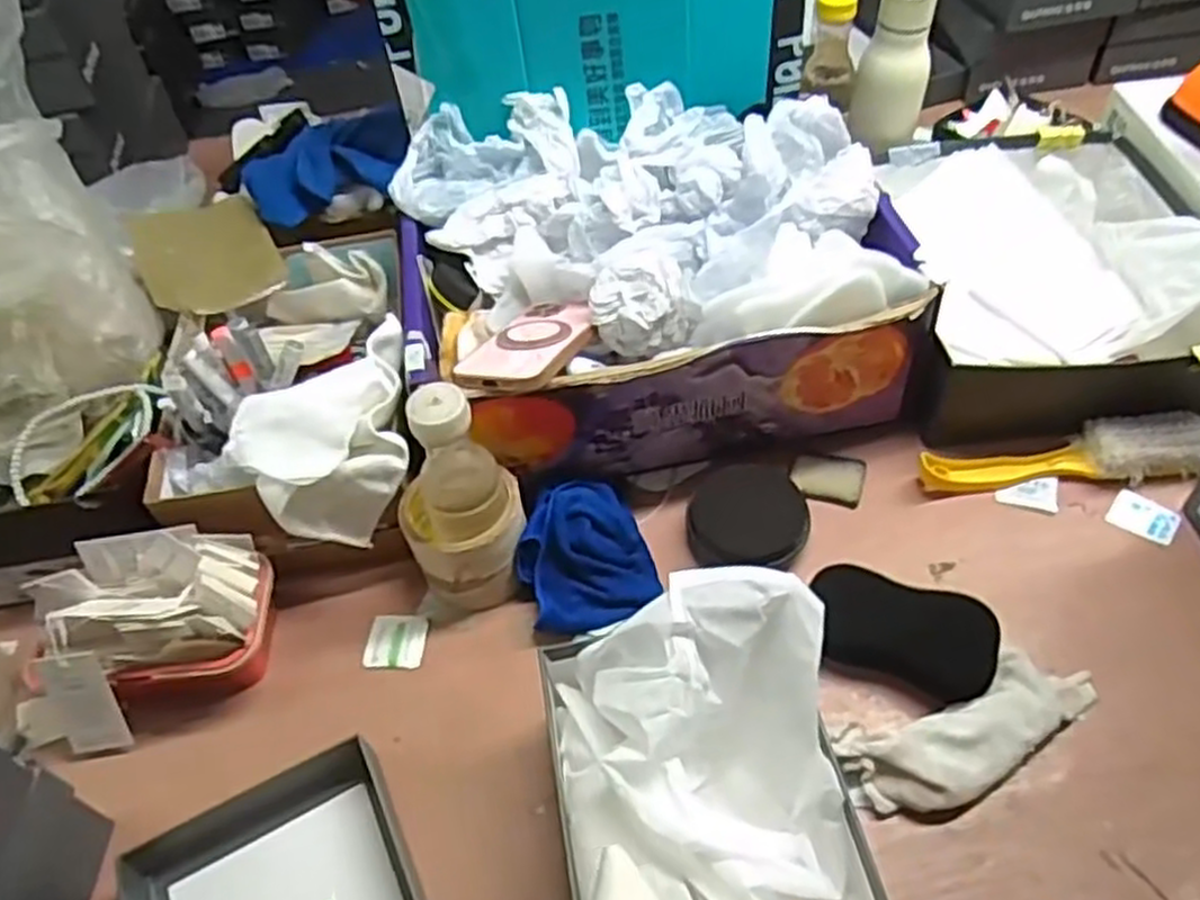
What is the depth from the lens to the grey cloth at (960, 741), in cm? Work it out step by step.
Opposite edges: (849, 785), (1091, 681)
Physical size parallel to the image plane ≈ 17.0 cm
Size in pixels = sqrt((1091 - 849)^2 + (785 - 681)^2) = 263 px
Focal length ≈ 860 px
Depth = focal length * physical size / size in pixels = 860 * 17.0 / 263 = 55.6 cm
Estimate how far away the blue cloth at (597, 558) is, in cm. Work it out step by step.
Opposite edges: (557, 483), (606, 627)
Physical size parallel to the image plane ≈ 11.7 cm
Size in pixels = sqrt((606 - 557)^2 + (627 - 483)^2) = 152 px
Depth = focal length * physical size / size in pixels = 860 * 11.7 / 152 = 66.2 cm
